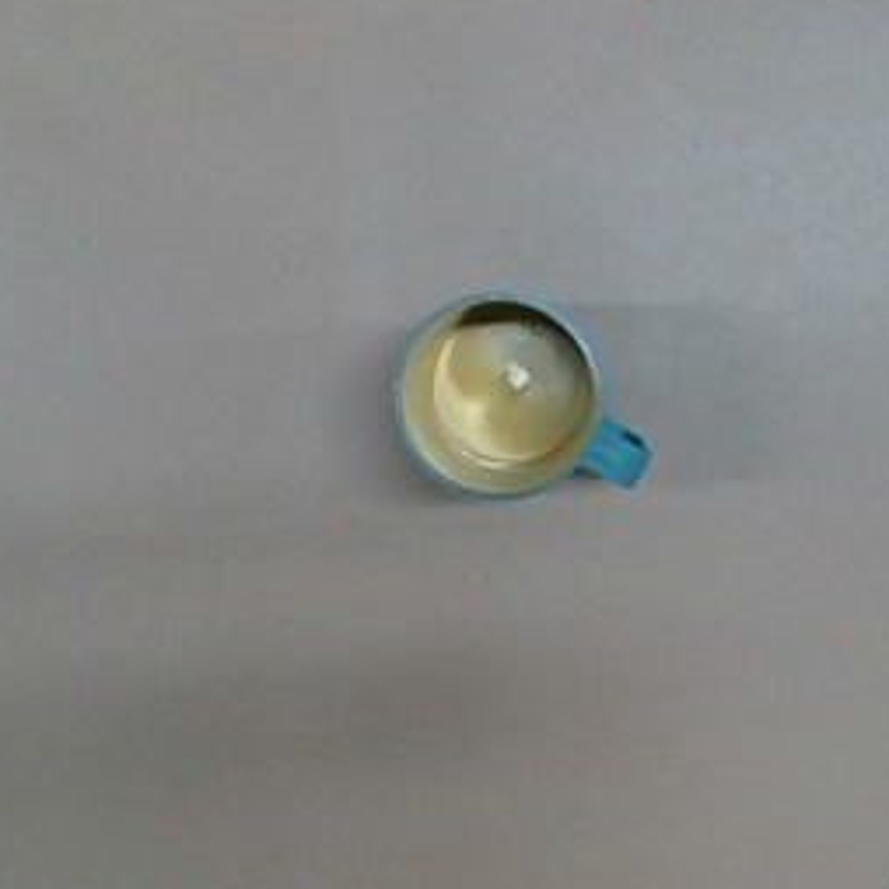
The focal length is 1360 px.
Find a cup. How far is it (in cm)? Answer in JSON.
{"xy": [498, 390], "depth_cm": 62.7}
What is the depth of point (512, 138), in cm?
62.5
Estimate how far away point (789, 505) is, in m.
0.632
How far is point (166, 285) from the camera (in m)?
0.634
